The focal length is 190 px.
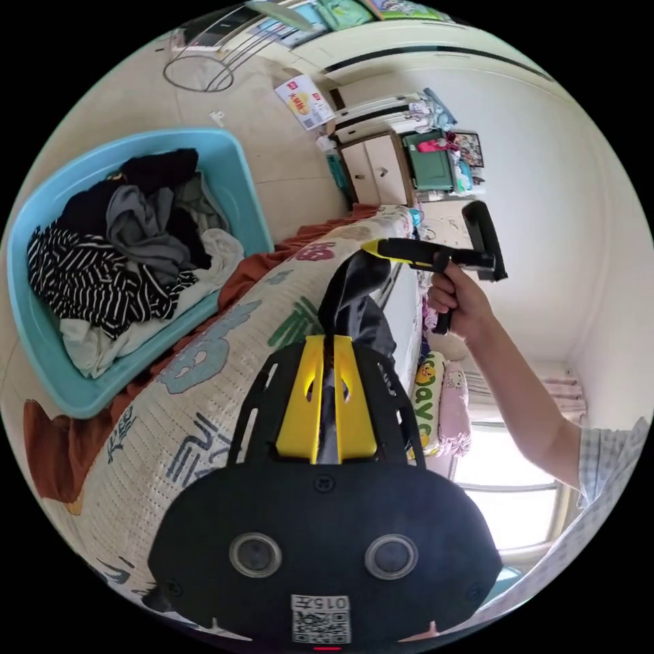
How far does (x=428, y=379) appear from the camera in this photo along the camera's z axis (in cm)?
147.0

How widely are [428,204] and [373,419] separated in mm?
1783

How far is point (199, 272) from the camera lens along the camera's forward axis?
382mm

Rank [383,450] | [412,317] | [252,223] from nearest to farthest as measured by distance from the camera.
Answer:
[383,450] → [252,223] → [412,317]

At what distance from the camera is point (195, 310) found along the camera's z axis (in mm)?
315

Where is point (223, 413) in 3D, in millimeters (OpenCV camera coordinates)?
(-99, 75, 154)

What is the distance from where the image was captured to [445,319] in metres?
0.224

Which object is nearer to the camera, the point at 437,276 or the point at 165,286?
the point at 437,276

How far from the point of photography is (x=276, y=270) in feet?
1.084

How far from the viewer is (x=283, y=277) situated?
0.292 metres

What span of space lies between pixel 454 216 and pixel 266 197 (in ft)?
4.899

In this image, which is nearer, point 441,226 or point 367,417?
point 367,417

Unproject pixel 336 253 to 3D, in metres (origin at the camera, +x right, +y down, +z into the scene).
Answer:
(0.015, -0.165, 0.373)

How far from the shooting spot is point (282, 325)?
0.228 metres

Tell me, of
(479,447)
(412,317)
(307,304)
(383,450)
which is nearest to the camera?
(383,450)

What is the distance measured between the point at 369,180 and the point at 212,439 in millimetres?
1424

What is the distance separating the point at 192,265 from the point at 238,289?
0.186 meters

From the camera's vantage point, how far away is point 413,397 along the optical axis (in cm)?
140.8

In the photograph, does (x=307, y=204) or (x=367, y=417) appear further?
(x=307, y=204)

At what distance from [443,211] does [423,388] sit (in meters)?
1.484

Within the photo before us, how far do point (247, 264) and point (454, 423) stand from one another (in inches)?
60.27

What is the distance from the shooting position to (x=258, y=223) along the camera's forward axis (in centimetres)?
36.8

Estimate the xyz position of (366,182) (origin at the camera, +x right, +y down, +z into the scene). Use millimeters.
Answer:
(243, -985, 1003)
